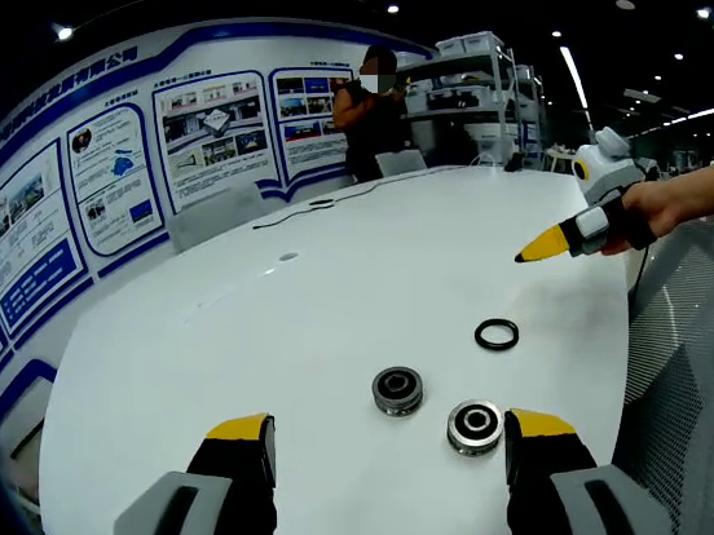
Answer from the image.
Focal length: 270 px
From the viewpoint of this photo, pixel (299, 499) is 14 cm away.
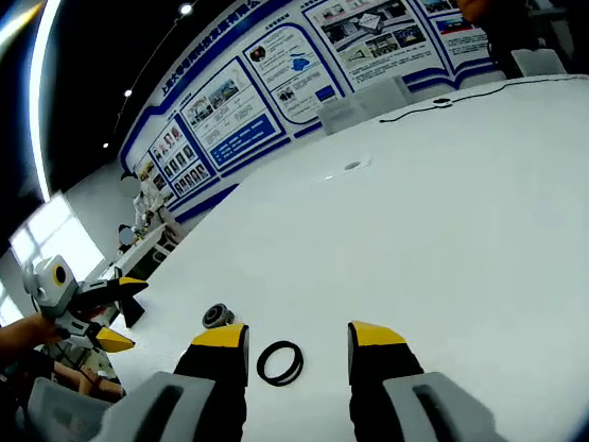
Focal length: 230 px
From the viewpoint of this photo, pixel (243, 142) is 253 cm away.
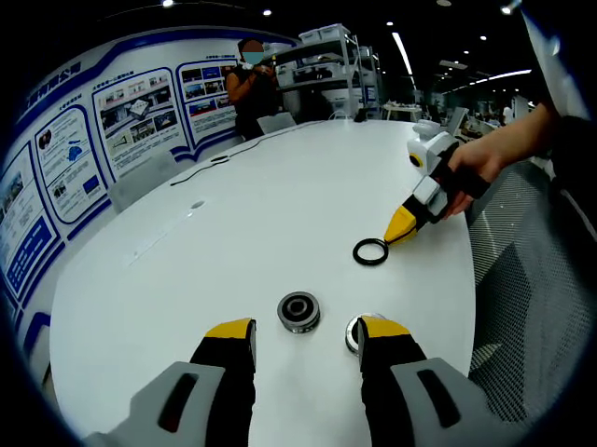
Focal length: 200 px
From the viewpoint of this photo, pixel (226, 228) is 36 cm away.
